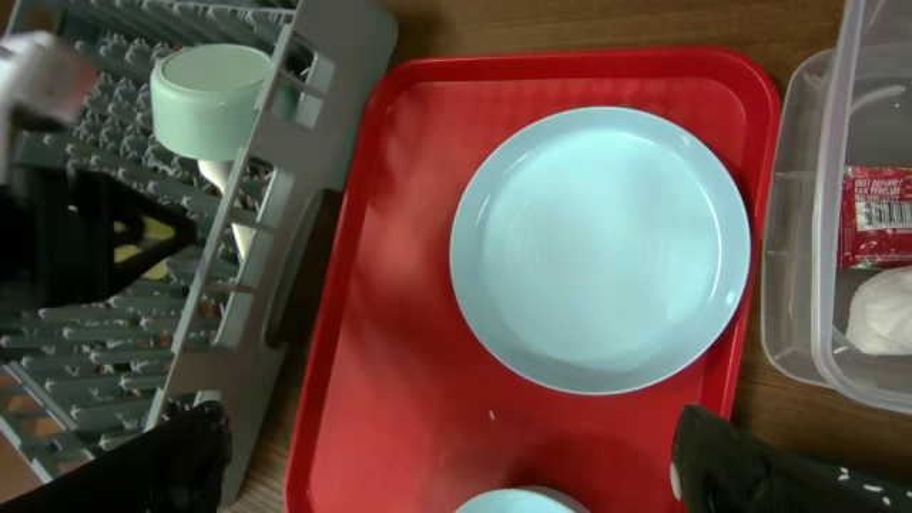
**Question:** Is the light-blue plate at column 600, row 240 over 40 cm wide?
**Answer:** no

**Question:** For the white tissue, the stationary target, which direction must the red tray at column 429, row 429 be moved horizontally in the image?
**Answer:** right

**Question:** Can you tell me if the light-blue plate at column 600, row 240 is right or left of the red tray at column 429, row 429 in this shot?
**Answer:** right

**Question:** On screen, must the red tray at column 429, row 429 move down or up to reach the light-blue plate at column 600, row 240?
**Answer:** up

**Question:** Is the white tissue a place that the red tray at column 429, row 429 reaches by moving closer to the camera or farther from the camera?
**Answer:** closer

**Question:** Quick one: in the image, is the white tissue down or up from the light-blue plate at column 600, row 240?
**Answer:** down

